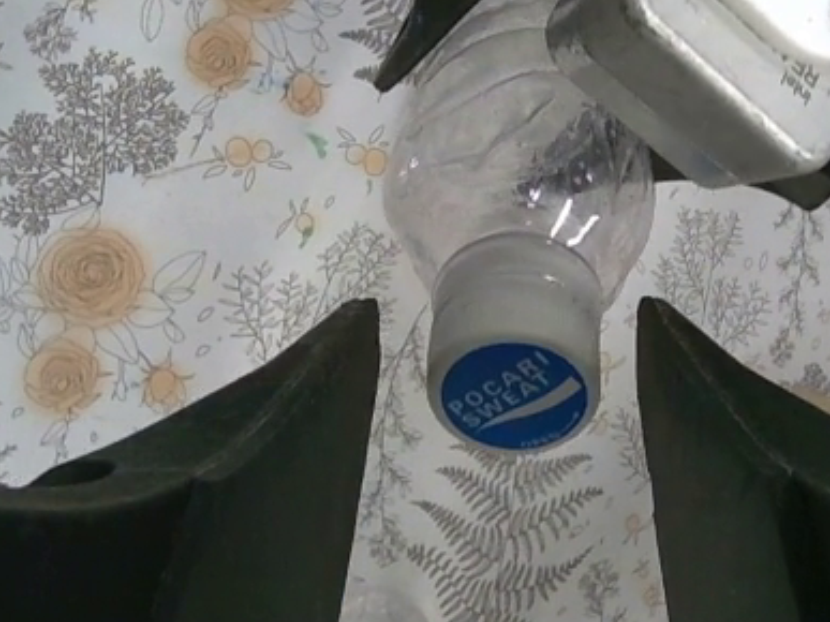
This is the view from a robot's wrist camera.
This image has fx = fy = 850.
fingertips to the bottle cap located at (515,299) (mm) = 14
